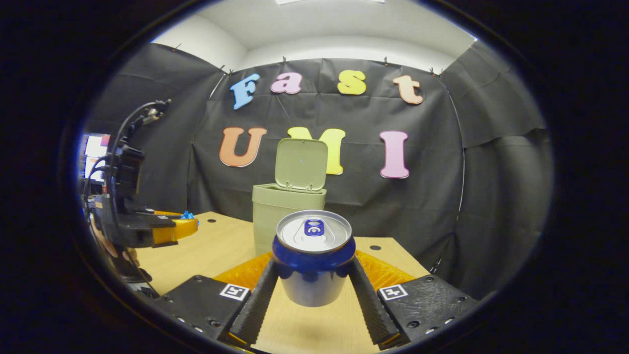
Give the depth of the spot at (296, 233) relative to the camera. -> about 0.106 metres
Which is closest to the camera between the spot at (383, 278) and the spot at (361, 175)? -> the spot at (383, 278)
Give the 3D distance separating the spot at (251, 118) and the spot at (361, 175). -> about 0.847 metres
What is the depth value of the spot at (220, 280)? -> about 0.066 metres
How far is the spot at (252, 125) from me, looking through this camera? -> about 0.975 metres
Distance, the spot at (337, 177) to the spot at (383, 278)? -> about 0.821 metres
